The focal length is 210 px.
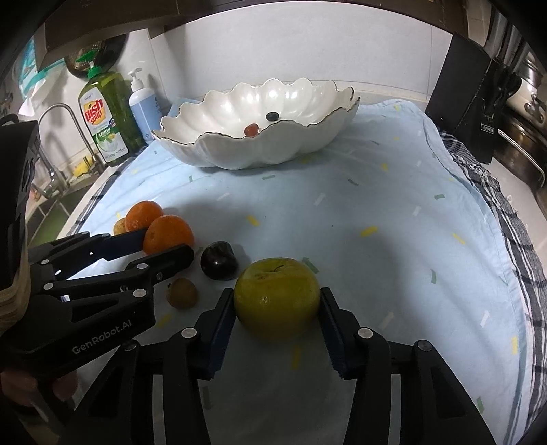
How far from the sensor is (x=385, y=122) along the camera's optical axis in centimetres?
29.0

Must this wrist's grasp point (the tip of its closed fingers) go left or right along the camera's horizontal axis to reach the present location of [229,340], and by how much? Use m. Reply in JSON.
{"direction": "left", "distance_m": 0.031}

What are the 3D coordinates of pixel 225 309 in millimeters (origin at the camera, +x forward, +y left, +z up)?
(97, 25, -37)

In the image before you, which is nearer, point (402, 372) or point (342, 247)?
point (402, 372)

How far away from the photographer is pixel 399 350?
66mm

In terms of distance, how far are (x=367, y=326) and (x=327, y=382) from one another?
4.3 centimetres

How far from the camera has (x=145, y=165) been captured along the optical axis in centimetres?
30.3

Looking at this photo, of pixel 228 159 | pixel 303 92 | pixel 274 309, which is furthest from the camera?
pixel 303 92

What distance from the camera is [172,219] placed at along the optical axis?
5.94 inches

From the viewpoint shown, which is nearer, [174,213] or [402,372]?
[402,372]

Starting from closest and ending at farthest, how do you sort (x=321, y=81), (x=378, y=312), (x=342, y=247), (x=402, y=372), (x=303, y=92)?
(x=402, y=372), (x=378, y=312), (x=342, y=247), (x=303, y=92), (x=321, y=81)

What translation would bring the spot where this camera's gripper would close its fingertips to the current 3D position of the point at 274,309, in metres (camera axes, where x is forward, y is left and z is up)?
(-0.036, 0.002, 0.002)

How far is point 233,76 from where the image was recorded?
334 mm

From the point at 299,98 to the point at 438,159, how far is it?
252 millimetres

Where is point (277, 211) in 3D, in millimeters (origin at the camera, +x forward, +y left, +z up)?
(188, -1, 22)

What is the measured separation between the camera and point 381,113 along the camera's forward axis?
0.308 meters

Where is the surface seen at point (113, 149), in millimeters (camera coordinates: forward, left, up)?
(331, 358, 188)

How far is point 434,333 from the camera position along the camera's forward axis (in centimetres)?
10.0

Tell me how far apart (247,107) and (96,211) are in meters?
0.320

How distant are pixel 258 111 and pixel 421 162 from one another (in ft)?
0.946

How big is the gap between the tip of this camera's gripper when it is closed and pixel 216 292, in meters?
0.046

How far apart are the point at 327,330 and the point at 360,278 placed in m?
0.059

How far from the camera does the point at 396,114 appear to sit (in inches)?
11.69

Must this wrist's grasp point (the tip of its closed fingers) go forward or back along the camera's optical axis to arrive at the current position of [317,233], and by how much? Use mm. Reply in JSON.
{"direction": "forward", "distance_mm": 37}

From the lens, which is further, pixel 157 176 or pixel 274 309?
pixel 157 176

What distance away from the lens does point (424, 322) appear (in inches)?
4.20

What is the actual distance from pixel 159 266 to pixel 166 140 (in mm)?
136
